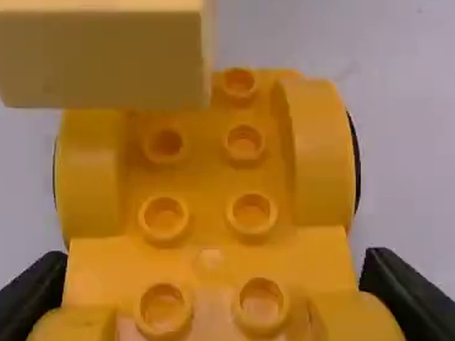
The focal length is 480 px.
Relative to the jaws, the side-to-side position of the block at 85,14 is 1.7 centimeters left.
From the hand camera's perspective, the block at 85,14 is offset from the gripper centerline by 5.7 centimeters up.
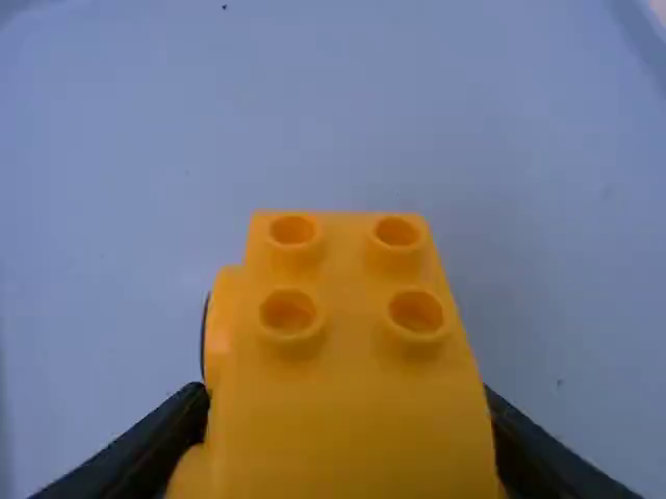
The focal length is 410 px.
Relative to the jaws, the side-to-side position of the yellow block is 0.1 centimeters right.
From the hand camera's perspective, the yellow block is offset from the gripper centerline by 2.5 centimeters up.
